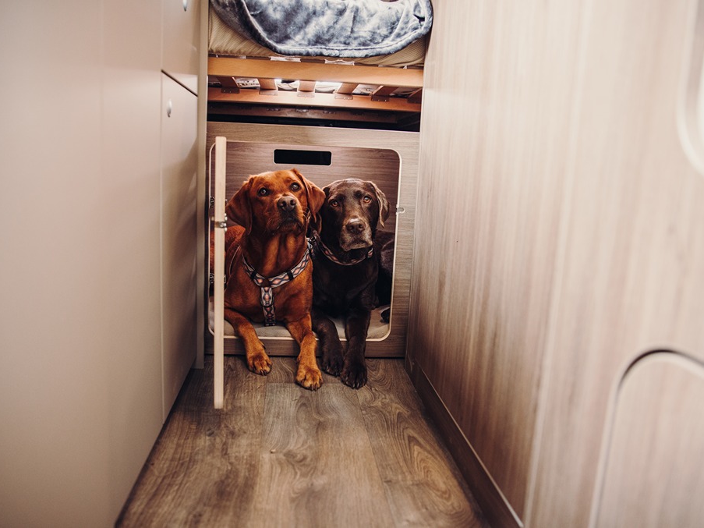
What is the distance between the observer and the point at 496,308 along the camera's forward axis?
3.83ft

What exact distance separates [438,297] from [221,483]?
0.81 m

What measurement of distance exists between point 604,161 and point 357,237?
1.29m

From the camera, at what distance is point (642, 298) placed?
28.2 inches

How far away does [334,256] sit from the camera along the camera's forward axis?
2.13 m

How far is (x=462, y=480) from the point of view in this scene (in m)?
1.30

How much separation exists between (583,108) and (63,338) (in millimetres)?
924

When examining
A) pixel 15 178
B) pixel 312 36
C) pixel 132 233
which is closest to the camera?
pixel 15 178

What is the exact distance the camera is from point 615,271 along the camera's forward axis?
30.2 inches

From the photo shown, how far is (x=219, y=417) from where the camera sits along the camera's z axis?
1.54 meters

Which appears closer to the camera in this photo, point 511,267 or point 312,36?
point 511,267

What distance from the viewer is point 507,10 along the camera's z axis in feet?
3.80

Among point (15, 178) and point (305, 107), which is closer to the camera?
point (15, 178)

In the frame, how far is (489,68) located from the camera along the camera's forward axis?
125 centimetres

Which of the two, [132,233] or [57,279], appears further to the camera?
[132,233]

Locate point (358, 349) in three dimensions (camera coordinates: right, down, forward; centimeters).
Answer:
(2, 32, 196)

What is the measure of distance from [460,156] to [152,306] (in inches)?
35.5

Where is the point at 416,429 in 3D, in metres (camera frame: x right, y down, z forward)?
(0.19, 0.50, 1.55)

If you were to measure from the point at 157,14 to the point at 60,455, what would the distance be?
3.13ft

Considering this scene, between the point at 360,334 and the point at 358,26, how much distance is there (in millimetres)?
1114

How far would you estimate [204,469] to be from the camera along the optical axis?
128 cm

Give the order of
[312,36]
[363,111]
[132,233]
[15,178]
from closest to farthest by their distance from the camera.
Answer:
[15,178] → [132,233] → [312,36] → [363,111]

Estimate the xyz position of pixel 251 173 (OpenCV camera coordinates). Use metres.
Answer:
(-0.41, -0.37, 2.11)
